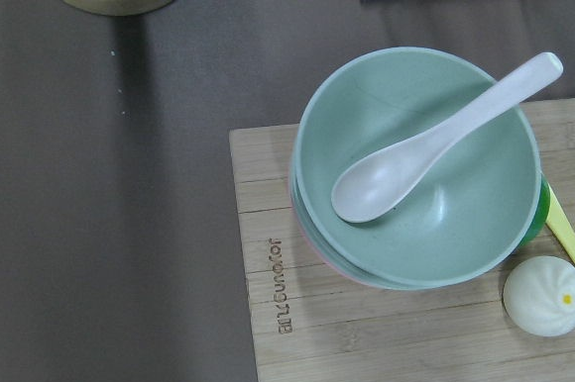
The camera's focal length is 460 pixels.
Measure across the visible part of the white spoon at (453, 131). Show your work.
Real size ≈ 14.9 cm
Opposite edges: (335, 211), (559, 61)
Size in pixels = √((559 - 335)² + (211 - 61)²) = 270 px
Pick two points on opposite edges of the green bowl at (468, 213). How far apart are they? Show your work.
Real size ≈ 13.4 cm
Opposite edges: (332, 74), (500, 261)
Size in pixels = √((500 - 332)² + (261 - 74)²) = 251 px
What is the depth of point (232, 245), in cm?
34.6
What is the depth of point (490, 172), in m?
0.280
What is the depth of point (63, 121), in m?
0.342
